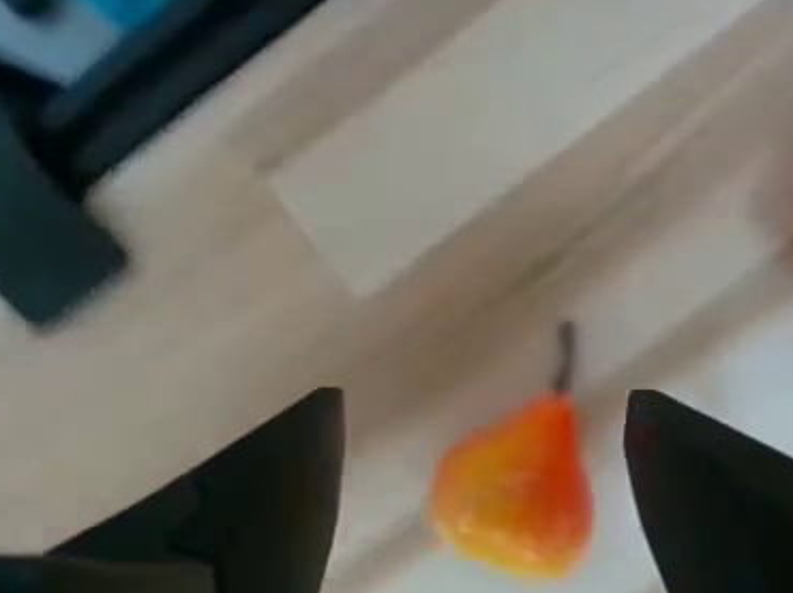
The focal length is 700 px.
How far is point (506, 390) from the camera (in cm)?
14.1
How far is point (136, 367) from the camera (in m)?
0.143
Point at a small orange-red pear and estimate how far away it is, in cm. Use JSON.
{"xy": [515, 482], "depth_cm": 12.5}
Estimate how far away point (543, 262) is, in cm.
14.0
